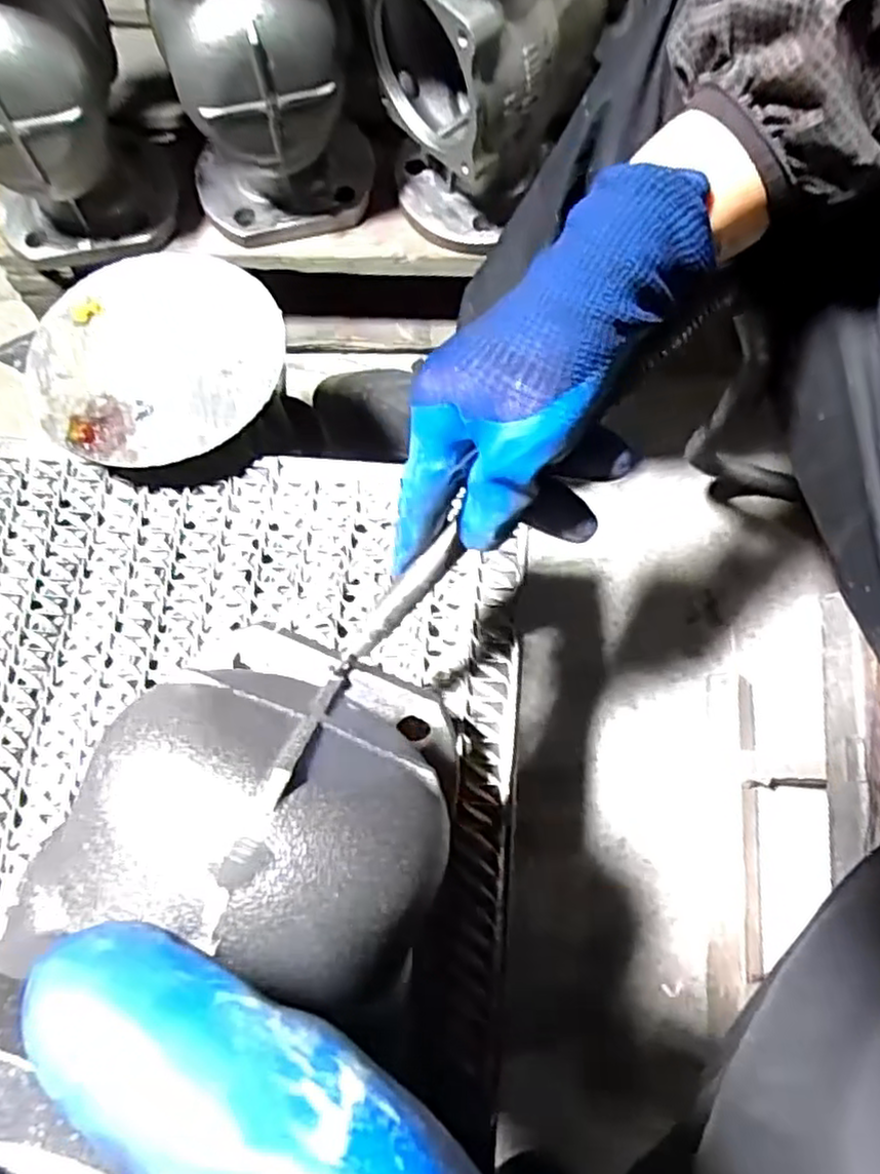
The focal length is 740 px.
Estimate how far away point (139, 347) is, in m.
0.48
